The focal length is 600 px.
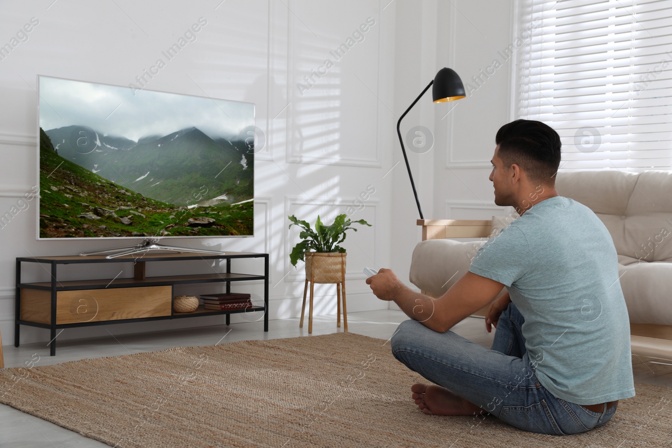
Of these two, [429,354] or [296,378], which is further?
[296,378]

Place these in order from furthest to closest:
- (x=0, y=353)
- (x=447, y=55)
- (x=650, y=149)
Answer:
(x=447, y=55), (x=650, y=149), (x=0, y=353)

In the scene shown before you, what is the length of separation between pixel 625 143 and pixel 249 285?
8.31 ft

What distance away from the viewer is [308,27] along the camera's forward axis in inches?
165

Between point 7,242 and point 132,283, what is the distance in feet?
2.11

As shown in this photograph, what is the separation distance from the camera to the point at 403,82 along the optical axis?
4.70 m

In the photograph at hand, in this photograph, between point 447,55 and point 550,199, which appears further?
point 447,55

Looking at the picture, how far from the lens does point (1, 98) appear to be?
9.59 ft

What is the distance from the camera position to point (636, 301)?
2311 mm

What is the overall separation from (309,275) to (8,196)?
1619mm

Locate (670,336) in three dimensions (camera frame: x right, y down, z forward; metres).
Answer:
(1.28, 0.43, 2.31)

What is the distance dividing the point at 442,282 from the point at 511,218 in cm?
78

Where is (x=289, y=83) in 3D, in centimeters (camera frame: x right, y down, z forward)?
(-32, -96, 409)

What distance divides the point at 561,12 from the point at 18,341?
381 cm

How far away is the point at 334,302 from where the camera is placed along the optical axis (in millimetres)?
4316

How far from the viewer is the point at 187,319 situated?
3588 millimetres

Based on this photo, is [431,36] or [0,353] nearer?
[0,353]

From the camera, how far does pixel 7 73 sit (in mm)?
2936

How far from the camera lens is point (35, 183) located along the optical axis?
304 cm

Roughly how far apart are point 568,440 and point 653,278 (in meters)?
0.99

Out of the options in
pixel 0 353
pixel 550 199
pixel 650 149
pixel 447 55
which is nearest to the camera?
pixel 550 199

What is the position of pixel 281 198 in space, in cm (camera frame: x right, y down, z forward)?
(-37, -17, 405)

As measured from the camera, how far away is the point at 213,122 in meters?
3.46
